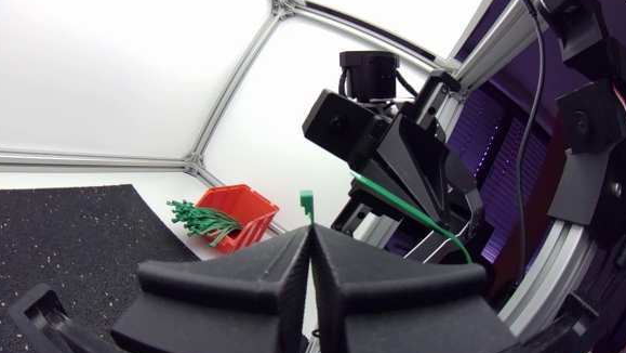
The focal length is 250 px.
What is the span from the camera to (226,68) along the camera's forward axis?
2.668 ft

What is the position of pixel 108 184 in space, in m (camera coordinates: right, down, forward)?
(-0.535, 0.030, 0.479)

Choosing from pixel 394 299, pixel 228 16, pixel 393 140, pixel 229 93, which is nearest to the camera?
pixel 394 299

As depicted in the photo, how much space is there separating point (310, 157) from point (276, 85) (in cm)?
29.8

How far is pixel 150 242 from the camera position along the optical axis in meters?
0.422

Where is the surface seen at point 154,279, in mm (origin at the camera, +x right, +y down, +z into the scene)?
(-31, 21, 38)

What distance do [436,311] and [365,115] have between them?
0.173 meters

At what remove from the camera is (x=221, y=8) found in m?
0.598

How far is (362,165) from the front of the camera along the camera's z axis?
191mm

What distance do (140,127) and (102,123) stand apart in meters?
0.143

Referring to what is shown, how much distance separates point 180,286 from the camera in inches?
1.48

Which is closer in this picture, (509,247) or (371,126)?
(371,126)

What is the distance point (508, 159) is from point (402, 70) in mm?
2283

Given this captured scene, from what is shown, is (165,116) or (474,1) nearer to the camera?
(474,1)

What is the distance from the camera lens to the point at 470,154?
2275mm

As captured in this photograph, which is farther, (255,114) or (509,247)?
(509,247)

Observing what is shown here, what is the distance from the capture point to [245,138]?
87.7cm

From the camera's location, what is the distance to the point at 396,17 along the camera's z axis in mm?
586

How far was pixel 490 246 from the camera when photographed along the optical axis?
2113 millimetres

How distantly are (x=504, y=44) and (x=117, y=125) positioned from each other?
99.1cm

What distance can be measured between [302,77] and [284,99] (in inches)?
3.93

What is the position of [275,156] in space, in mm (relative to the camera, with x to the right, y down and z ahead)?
(-133, -70, 855)

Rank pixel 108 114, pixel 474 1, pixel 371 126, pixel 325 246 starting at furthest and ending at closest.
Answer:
1. pixel 108 114
2. pixel 474 1
3. pixel 371 126
4. pixel 325 246
